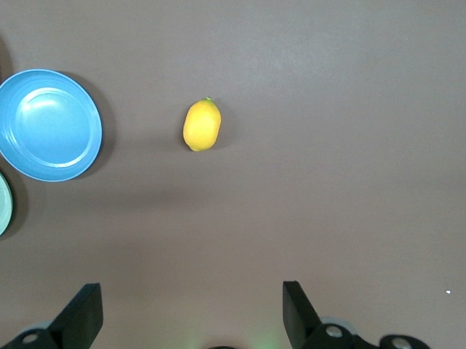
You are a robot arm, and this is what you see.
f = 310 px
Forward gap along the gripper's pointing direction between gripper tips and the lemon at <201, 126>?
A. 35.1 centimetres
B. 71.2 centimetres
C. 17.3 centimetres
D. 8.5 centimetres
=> A
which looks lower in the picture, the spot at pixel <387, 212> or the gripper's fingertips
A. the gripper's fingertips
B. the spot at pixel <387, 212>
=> A
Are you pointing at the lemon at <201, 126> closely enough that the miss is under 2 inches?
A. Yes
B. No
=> B
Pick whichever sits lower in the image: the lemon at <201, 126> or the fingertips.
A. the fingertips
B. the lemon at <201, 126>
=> A
